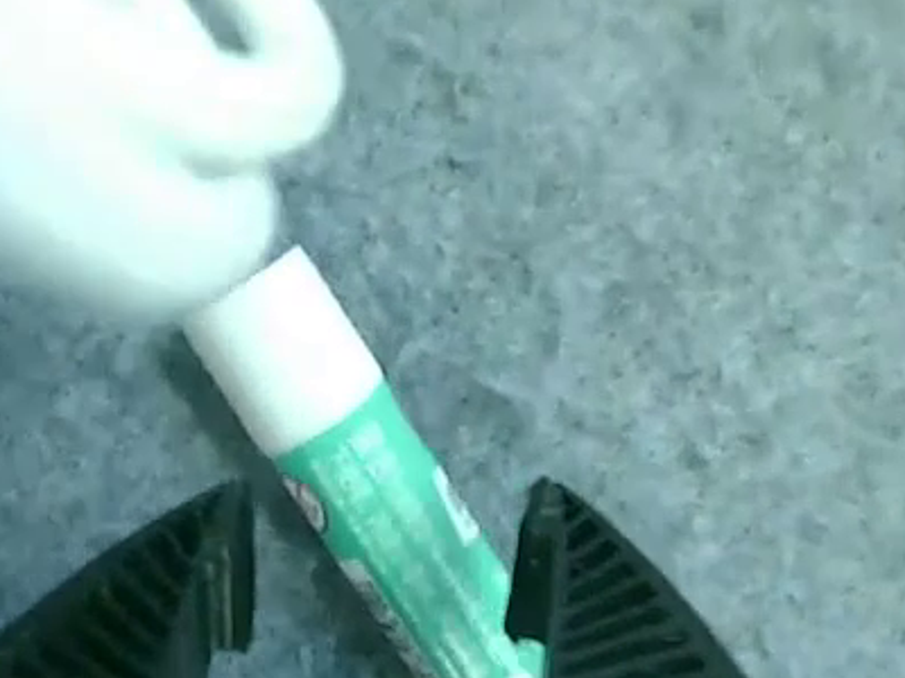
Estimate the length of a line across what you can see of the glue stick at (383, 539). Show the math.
Physical size ≈ 1.8 cm
Endpoints: (343, 566), (453, 494)
Apparent size = √((453 − 343)² + (566 − 494)²) = 131 px
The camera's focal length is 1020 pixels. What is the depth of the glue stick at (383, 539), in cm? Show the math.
Depth = focal length × physical size / apparent size = 1020 × 1.8 / 131 = 14.0 cm
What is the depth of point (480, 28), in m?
0.148
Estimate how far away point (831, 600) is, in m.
0.160
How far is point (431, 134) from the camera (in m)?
0.149
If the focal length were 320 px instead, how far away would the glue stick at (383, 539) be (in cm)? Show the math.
Depth = focal length × physical size / apparent size = 320 × 1.8 / 131 = 4.4 cm
